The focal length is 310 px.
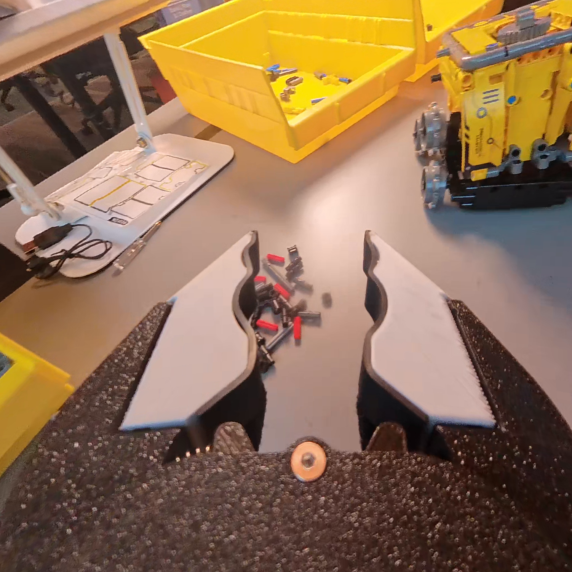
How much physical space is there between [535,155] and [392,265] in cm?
18.1

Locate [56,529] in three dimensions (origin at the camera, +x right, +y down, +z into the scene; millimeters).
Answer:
(-35, 37, 54)

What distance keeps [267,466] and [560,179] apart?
0.27m

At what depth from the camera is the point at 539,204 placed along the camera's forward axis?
8.43 inches

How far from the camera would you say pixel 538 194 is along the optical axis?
208 mm

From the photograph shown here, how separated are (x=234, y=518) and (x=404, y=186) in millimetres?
288

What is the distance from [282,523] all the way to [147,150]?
0.46 meters

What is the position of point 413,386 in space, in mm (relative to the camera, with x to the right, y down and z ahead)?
(29, 22, 68)

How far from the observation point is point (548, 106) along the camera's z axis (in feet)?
0.56

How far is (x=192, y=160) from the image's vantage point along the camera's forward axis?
382 mm

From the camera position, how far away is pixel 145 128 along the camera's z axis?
390 mm

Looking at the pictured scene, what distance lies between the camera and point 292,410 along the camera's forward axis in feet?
0.62

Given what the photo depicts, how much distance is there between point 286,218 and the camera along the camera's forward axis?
0.949 ft

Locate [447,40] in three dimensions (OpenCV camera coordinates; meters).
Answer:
(0.113, -0.171, 0.191)

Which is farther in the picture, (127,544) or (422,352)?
(422,352)

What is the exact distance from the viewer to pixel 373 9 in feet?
1.11

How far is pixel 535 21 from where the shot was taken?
166mm

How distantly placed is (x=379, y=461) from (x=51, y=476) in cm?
5.7
